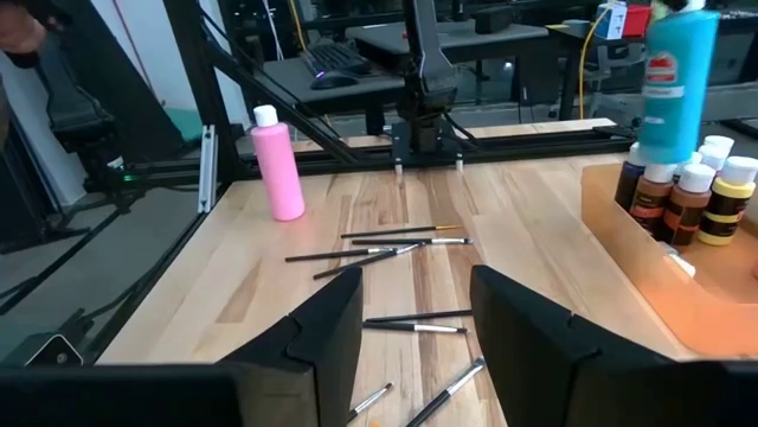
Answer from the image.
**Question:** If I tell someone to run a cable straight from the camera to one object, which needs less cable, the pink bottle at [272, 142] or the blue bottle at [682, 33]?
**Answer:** The blue bottle

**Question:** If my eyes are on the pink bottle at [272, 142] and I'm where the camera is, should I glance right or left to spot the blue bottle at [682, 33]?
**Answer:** Right

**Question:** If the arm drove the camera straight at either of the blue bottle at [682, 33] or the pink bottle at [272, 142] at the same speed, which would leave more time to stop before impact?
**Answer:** The pink bottle

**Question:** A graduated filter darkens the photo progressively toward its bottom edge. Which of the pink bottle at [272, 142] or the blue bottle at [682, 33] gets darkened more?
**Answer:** The pink bottle

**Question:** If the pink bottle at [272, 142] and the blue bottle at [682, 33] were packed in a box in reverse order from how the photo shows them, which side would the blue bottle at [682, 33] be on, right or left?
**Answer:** Left

